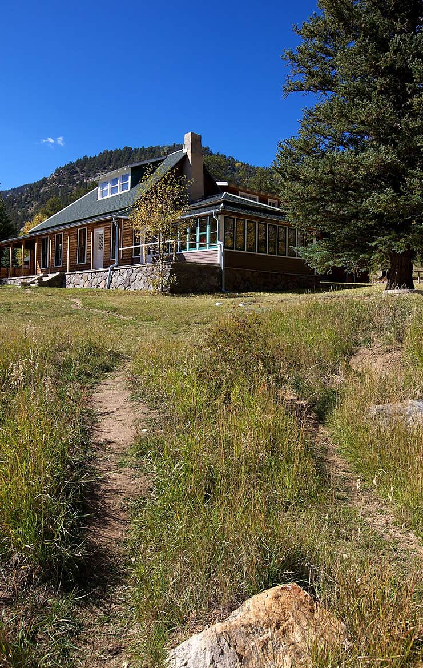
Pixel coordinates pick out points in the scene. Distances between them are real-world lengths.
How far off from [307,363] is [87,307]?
9.95m

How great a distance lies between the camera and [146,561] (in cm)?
308

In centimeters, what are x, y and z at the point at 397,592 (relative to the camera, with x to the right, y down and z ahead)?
(107, 149, 267)

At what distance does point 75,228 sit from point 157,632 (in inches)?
1161

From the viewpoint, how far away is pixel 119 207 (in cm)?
2781

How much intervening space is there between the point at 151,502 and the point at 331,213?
12.5 metres

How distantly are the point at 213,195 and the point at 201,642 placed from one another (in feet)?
83.6

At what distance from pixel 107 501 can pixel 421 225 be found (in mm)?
11688

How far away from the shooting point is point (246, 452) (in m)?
4.15

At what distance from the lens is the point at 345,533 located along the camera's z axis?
3.56 metres

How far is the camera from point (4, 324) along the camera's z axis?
1039cm

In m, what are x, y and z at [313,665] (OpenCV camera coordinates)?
(0.47, 1.55, 2.16)

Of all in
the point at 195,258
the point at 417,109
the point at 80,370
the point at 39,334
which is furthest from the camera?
the point at 195,258

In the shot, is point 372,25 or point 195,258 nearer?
point 372,25

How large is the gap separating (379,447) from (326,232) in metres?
12.4

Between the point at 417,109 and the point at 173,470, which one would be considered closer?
the point at 173,470

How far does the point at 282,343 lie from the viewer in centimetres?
772

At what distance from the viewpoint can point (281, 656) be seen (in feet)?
7.52

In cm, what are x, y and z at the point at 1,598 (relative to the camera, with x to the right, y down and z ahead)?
(-126, 158, 272)

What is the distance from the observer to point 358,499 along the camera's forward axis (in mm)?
4176

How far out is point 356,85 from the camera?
524 inches

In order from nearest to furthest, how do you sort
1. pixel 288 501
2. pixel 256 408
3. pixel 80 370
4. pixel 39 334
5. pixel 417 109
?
pixel 288 501
pixel 256 408
pixel 80 370
pixel 39 334
pixel 417 109

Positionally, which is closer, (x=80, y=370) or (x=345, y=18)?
(x=80, y=370)
